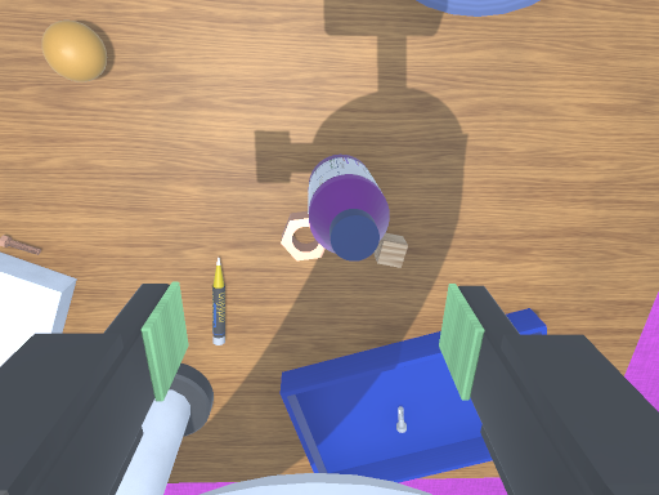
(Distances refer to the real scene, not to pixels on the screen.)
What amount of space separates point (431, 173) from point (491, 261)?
0.110 metres

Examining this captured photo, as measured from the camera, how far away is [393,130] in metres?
0.345

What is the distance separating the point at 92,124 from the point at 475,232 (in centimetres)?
34.5

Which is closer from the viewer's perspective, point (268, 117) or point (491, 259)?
point (268, 117)

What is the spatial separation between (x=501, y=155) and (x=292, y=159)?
0.182 metres

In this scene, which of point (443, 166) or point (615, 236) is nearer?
point (443, 166)

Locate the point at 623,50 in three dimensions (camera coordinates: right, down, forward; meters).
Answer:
(0.236, -0.158, 0.329)

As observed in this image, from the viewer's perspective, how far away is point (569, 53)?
328 mm

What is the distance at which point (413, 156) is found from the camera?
0.355 metres

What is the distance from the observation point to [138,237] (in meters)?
0.372

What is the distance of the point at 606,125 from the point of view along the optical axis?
13.86 inches

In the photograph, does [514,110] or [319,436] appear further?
[319,436]

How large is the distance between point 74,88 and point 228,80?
12.0 centimetres

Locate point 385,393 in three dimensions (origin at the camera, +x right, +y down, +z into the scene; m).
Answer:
(0.062, 0.162, 0.454)

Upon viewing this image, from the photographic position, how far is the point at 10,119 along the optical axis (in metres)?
0.327

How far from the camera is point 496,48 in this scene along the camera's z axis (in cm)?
32.4

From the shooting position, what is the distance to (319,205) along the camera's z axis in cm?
27.1
